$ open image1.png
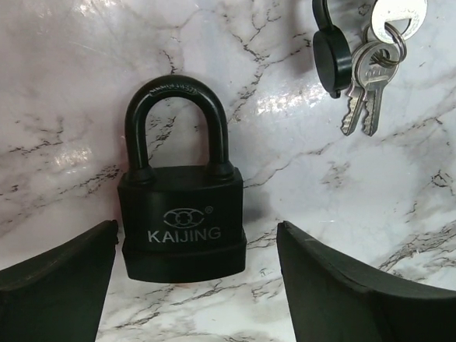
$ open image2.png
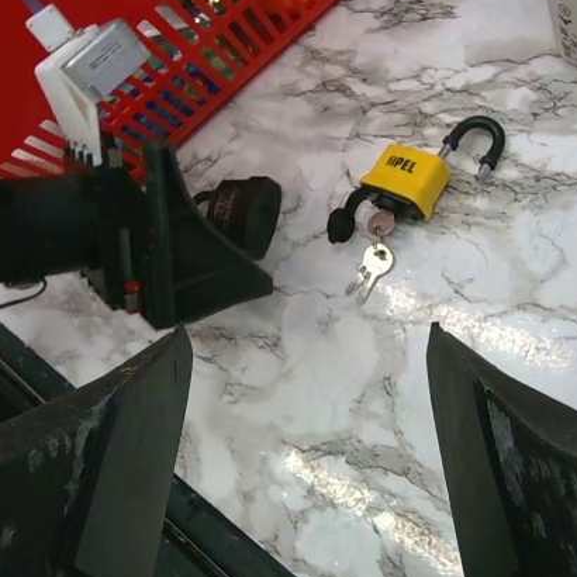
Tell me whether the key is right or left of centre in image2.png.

right

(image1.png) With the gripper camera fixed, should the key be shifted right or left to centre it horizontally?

left

